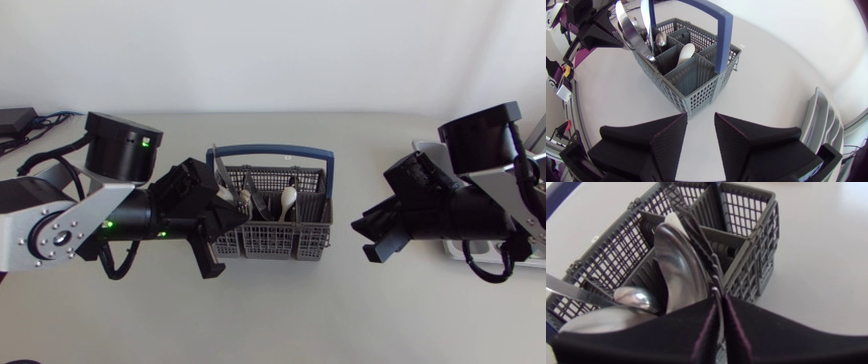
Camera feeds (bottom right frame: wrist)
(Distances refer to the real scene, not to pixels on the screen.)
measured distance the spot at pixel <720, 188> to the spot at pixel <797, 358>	23.1 cm.
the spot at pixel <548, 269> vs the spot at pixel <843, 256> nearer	The spot at pixel <843, 256>.
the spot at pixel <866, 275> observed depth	26.0 cm.
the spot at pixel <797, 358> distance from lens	3.8 cm.
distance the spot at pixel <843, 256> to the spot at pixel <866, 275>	4.3 cm.
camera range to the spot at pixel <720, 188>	24.3 cm.
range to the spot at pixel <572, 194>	60.1 cm.
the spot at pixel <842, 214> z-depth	32.9 cm.
